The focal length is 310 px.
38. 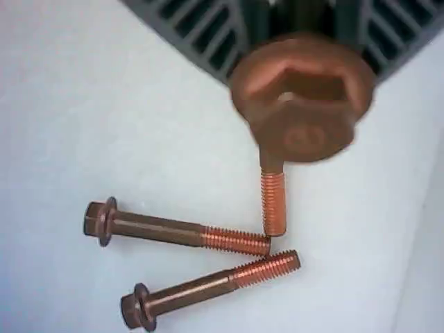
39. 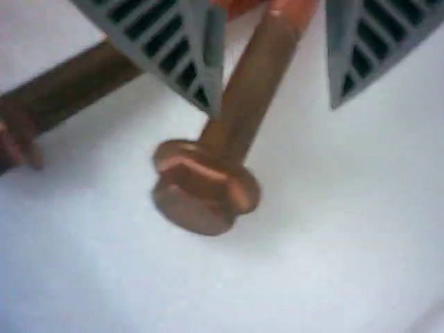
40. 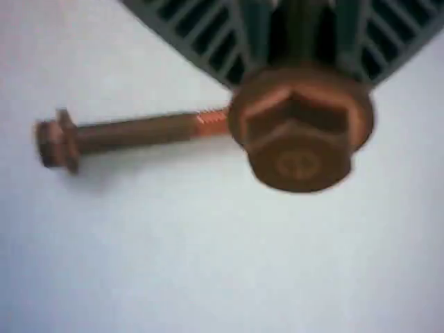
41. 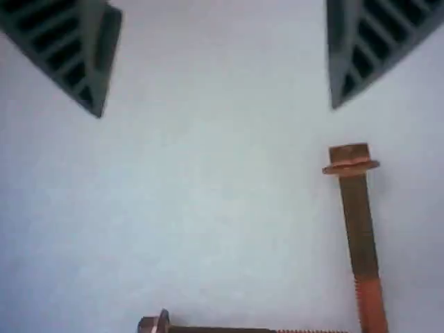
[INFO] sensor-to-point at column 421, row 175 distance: 25.2 cm.
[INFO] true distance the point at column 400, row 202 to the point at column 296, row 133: 10.1 cm.
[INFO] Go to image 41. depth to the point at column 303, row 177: 25.3 cm.
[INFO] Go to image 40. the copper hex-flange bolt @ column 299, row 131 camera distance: 6.4 cm.
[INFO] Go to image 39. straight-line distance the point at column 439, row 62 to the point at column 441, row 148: 4.0 cm.
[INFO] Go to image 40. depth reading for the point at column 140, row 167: 22.5 cm.
